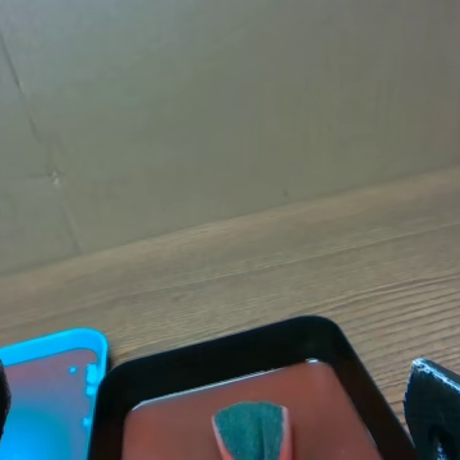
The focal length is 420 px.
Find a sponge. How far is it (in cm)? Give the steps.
Position in the image: (252, 423)
Opposite edges: (215, 431), (289, 431)
Span in the image = 289 - 215 = 74 px
Real span ≈ 4.8 cm
Distance = focal length · real span / span in the image = 420 · 4.8 / 74 = 27.2 cm
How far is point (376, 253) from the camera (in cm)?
46.0
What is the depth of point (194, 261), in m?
0.539
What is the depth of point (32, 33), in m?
0.530
